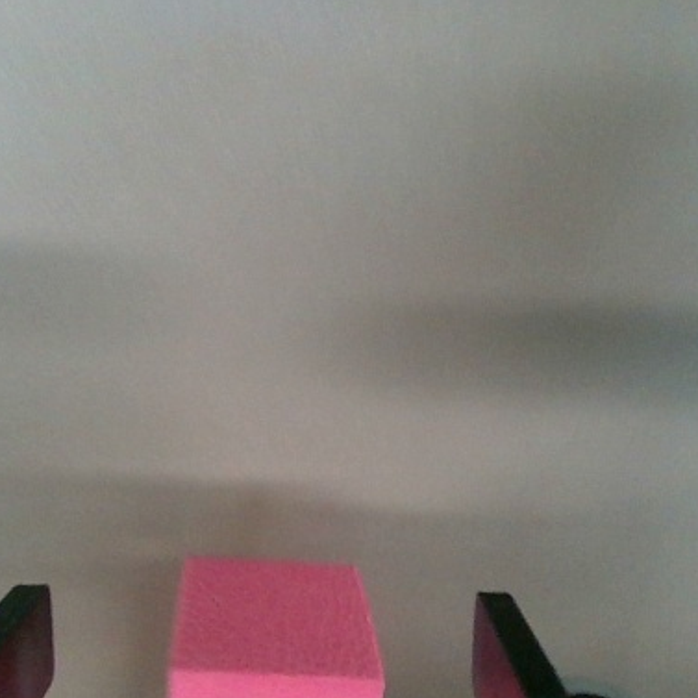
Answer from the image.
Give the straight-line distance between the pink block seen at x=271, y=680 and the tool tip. About 19 mm.
